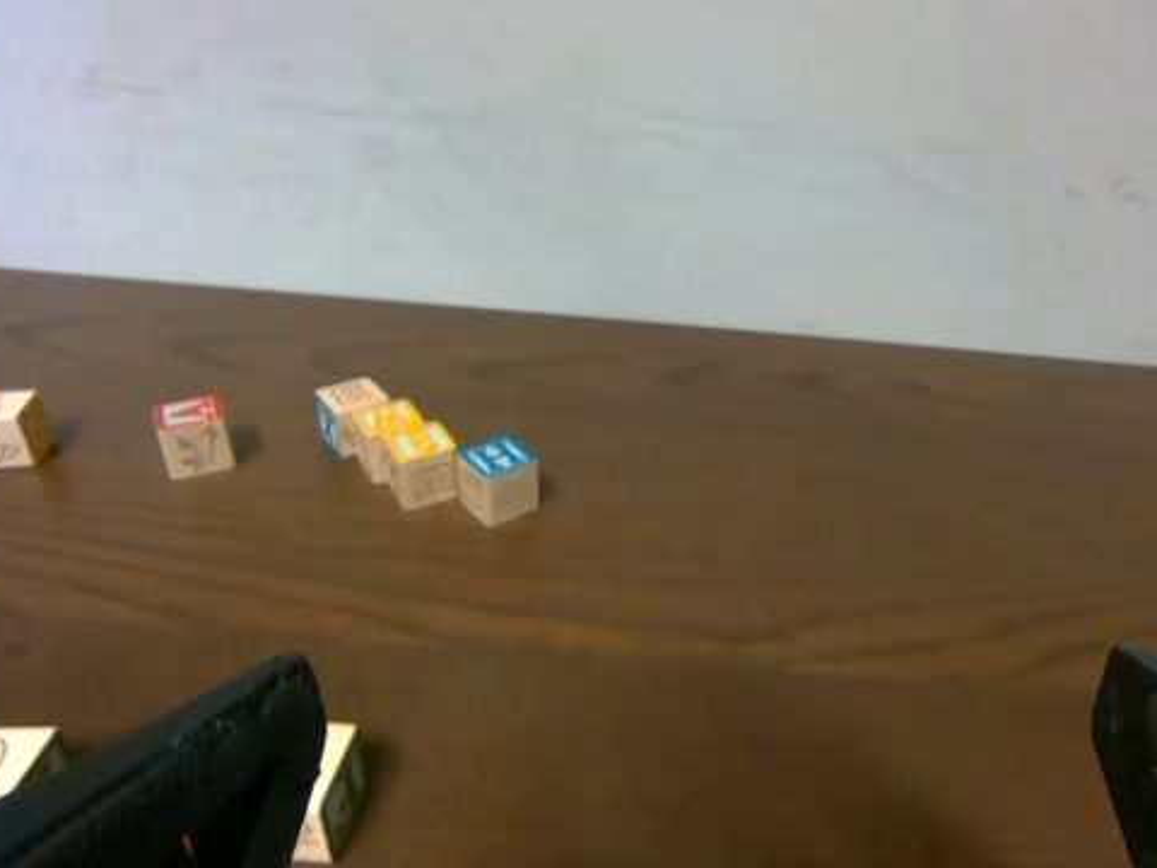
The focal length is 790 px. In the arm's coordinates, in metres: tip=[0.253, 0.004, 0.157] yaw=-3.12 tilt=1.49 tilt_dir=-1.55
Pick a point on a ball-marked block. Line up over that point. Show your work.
Ball-marked block: at (1, 432)
Spot straight below the gripper: below the image
Error right in the image ≈ -0.331 m
Error up in the image ≈ 0.262 m
Image right, in the arm's axes = (cos(yaw), sin(yaw)) = (cos(-3.12), sin(-3.12)) = (-1.000, -0.022)
Image up, in the arm's axes = (-sin(yaw), cos(yaw)) = (0.022, -1.000)
Move = error right * image right + error up * image up = -0.331 * (-1.000, -0.022) + 0.262 * (0.022, -1.000) = (0.337, -0.255) m
Target = tip + move = (0.253, 0.004) + (0.337, -0.255) = (0.590, -0.251) m
Distance to move = sqrt(0.337^2 + (-0.255)^2) = 0.423 m
Lined up already (within 0.02 m)? 0.423 >= 0.02, so no
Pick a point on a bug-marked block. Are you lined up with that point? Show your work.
Bug-marked block: at (497, 461)
Spot straight below the gripper: below the image
Error right in the image ≈ -0.087 m
Error up in the image ≈ 0.258 m
Image right, in the arm's axes = (cos(yaw), sin(yaw)) = (cos(-3.12), sin(-3.12)) = (-1.000, -0.022)
Image up, in the arm's axes = (-sin(yaw), cos(yaw)) = (0.022, -1.000)
Move = error right * image right + error up * image up = -0.087 * (-1.000, -0.022) + 0.258 * (0.022, -1.000) = (0.093, -0.256) m
Target = tip + move = (0.253, 0.004) + (0.093, -0.256) = (0.346, -0.252) m
Distance to move = sqrt(0.093^2 + (-0.256)^2) = 0.272 m
Lined up (within 0.02 m)? 0.272 >= 0.02, so no
